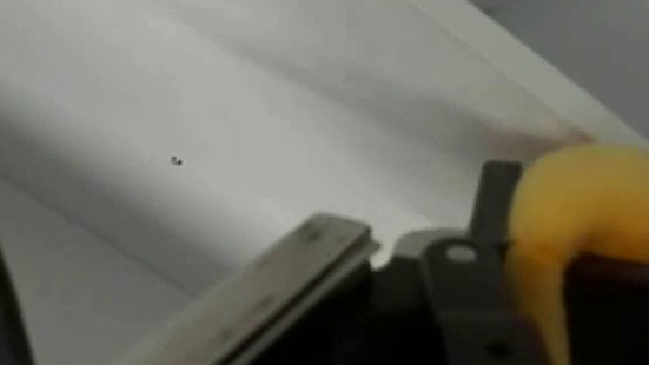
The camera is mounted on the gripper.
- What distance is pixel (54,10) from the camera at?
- Approximately 23.7 centimeters.
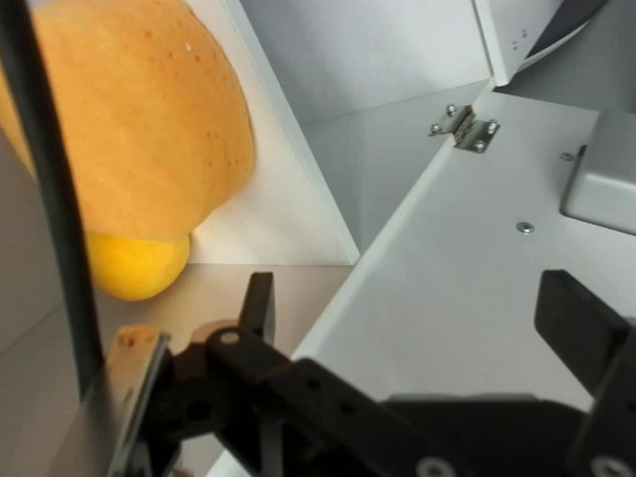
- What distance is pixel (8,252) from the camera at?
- Approximately 38.0 centimeters.
